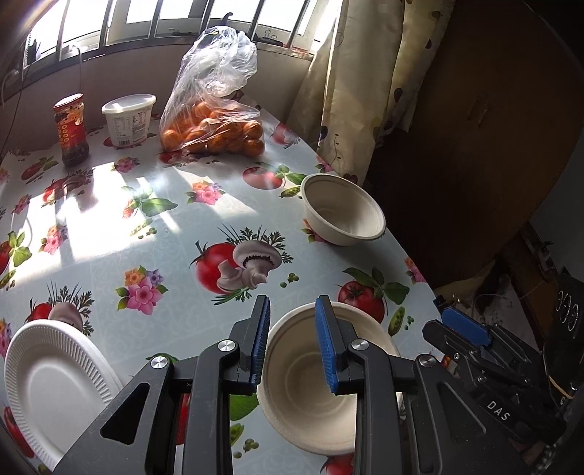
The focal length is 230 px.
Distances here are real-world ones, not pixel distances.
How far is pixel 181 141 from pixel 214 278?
0.905 ft

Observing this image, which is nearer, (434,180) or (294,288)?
(294,288)

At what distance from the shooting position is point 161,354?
0.163 m

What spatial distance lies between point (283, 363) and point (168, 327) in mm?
114

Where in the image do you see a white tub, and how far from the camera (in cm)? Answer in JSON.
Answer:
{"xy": [128, 119], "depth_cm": 28.5}

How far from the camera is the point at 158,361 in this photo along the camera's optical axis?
2.59 inches

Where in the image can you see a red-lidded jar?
[71, 130]

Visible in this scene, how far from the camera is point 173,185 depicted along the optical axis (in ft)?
0.978

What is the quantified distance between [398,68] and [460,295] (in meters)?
0.953

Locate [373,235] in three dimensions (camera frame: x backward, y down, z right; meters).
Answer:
(-0.272, -0.012, 0.106)

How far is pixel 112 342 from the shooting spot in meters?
0.148

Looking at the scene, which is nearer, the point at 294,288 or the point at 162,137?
the point at 294,288

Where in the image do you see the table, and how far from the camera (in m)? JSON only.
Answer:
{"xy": [175, 227], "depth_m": 0.255}

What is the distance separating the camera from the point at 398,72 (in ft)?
1.932

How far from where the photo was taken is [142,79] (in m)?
0.365

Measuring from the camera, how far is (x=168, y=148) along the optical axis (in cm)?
33.7

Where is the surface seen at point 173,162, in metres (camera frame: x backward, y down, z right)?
(-0.336, -0.144, -0.204)

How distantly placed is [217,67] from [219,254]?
12.07 inches

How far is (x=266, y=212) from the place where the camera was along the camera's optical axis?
0.318 meters

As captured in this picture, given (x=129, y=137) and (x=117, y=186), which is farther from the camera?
(x=129, y=137)
